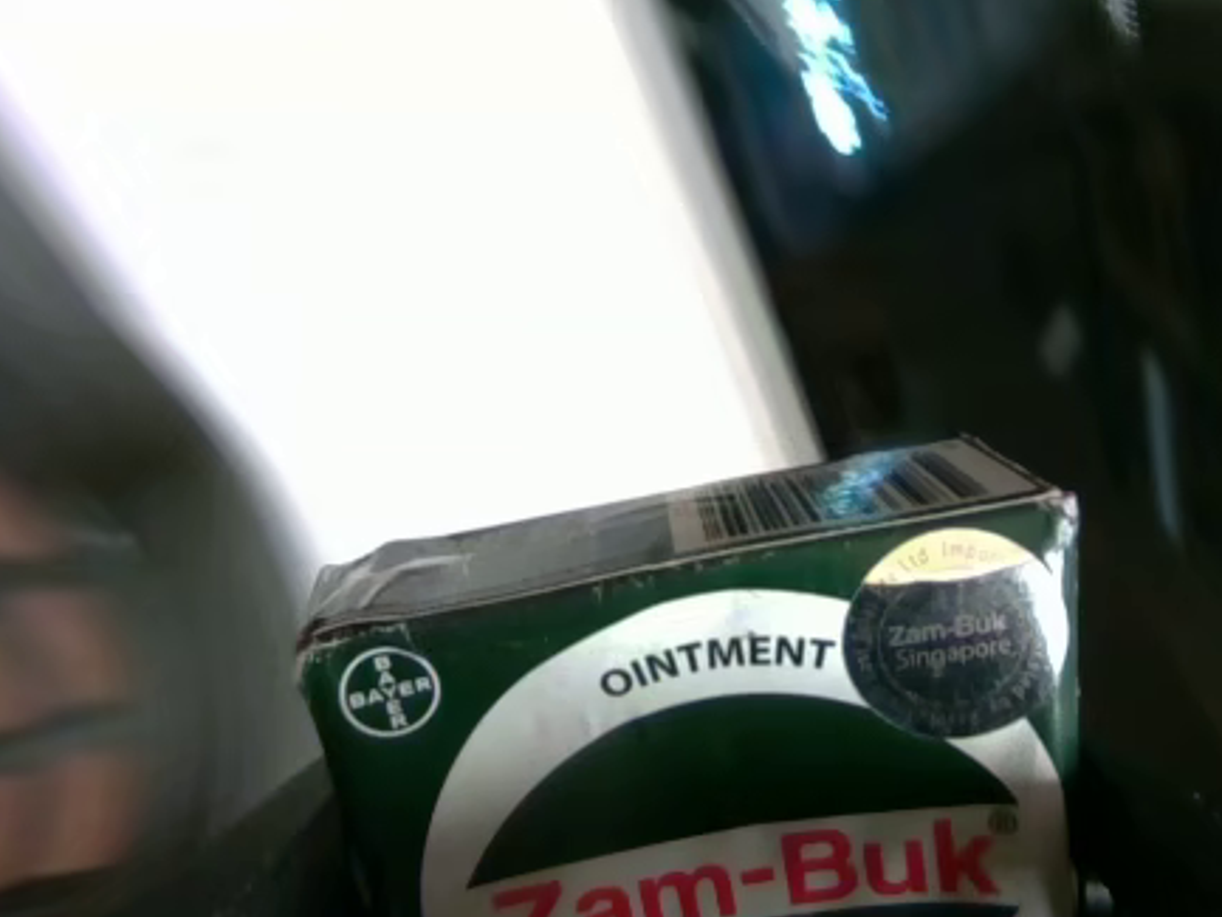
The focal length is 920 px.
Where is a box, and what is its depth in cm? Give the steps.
Location: (692, 706)
Opposite edges: (306, 696), (1076, 692)
Span in the image = √((1076 − 306)² + (696 − 692)²) = 770 px
Physical span ≈ 5.6 cm
Depth = focal length × physical span ÷ span in the image = 920 × 5.6 ÷ 770 = 6.7 cm
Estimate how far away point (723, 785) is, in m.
0.067
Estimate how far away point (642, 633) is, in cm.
6.5
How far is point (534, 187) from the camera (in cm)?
41.8
